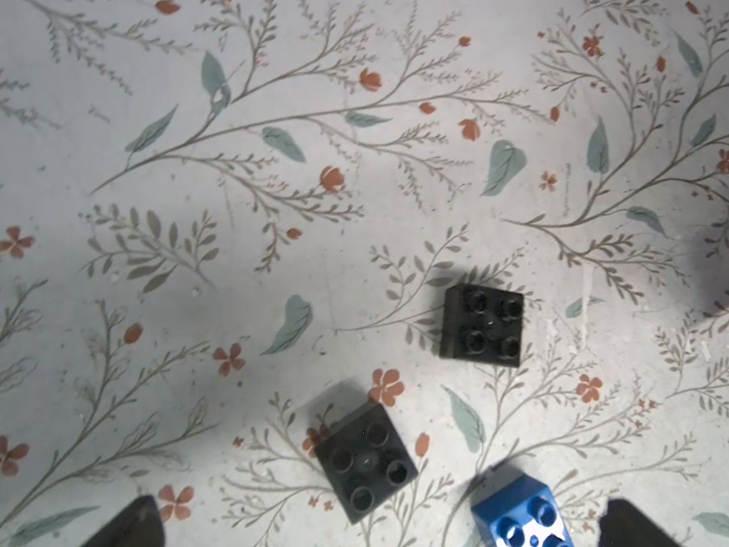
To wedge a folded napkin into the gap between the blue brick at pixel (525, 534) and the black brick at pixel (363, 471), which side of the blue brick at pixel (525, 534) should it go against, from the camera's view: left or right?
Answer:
left
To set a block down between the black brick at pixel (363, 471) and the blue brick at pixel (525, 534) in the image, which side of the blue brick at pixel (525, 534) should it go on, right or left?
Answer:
left
